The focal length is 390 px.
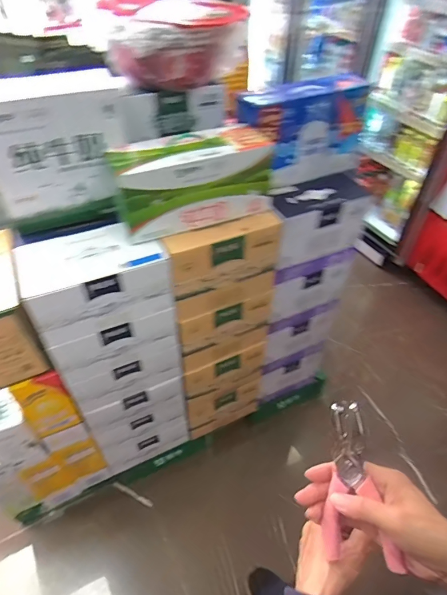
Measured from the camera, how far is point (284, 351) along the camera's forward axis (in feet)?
4.067

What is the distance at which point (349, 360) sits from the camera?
1.654 meters

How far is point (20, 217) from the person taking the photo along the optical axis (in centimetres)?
79.2

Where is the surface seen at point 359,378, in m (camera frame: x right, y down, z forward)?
(0.564, 0.336, 1.604)

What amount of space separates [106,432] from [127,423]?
62mm

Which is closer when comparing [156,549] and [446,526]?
[446,526]

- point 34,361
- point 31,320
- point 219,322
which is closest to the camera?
point 31,320

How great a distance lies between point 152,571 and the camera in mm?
1158

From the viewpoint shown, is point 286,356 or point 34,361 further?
point 286,356

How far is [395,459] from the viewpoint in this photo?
137.2 cm

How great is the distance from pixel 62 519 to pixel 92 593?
246mm

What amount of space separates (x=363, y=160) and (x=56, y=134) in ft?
5.491

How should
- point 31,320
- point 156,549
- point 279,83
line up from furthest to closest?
1. point 279,83
2. point 156,549
3. point 31,320

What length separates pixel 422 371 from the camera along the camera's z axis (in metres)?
1.593

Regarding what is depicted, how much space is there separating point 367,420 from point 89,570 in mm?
1050

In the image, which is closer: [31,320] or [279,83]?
[31,320]

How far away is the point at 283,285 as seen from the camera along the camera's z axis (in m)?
1.009

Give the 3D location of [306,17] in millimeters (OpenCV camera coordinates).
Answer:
(415, -1408, 1939)

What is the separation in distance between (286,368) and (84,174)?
34.71 inches

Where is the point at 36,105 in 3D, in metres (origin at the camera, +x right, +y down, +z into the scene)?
(-0.322, -0.331, 0.665)

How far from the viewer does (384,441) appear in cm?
140.1

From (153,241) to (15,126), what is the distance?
0.309 meters

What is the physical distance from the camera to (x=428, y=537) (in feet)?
1.061
